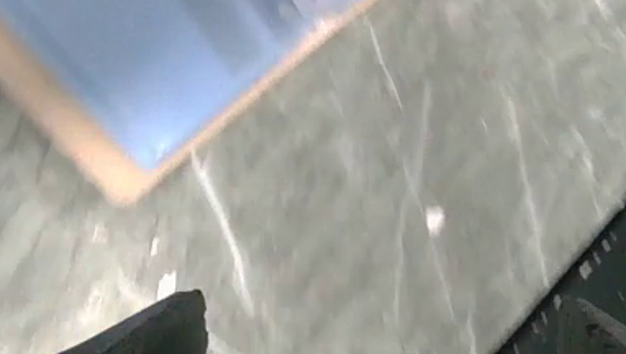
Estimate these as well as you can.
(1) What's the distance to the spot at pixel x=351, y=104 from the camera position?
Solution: 10.2 inches
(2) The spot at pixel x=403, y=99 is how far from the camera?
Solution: 10.5 inches
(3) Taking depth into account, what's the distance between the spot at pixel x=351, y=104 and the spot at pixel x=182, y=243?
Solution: 3.0 inches
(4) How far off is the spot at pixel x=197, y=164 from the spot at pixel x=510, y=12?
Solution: 5.3 inches
